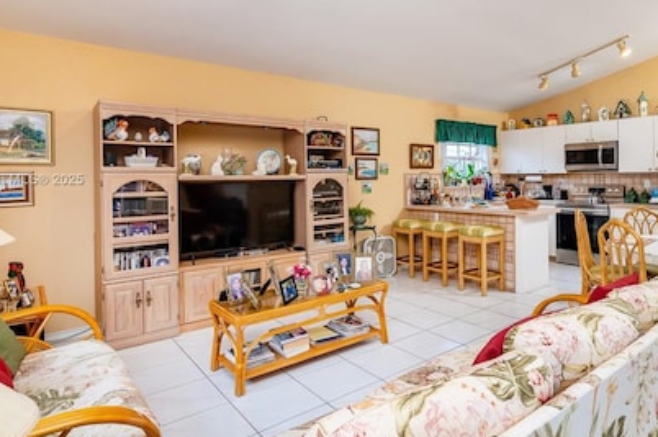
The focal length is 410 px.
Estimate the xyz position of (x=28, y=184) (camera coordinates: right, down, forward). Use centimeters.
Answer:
(-226, -30, 362)

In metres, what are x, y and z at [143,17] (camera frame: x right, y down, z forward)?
(-1.39, -1.57, 3.33)

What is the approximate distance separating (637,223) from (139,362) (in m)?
4.60

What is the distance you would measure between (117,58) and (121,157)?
87cm

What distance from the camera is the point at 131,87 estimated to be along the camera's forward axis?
391 cm

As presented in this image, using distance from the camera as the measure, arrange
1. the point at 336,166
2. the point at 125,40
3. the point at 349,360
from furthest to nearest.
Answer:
the point at 336,166, the point at 125,40, the point at 349,360

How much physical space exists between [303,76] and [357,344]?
296cm

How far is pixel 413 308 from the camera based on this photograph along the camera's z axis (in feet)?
13.4

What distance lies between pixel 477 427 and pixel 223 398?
86.2 inches

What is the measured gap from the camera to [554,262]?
5.71 meters

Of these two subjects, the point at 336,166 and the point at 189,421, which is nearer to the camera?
the point at 189,421

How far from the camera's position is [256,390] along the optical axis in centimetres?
281

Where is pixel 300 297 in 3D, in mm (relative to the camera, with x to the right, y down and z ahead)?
(-165, 540, 3050)

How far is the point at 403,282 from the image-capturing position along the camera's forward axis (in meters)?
5.13

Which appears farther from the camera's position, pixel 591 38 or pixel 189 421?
pixel 591 38

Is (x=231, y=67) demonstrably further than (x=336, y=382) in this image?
Yes

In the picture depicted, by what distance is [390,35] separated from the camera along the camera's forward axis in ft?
12.6

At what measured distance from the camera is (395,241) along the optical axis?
564 cm

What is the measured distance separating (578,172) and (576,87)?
136 cm

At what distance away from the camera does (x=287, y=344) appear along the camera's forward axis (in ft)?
9.76

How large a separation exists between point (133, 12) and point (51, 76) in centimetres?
90

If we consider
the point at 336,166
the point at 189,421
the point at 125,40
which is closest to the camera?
the point at 189,421

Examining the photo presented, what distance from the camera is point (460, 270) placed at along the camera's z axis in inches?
181
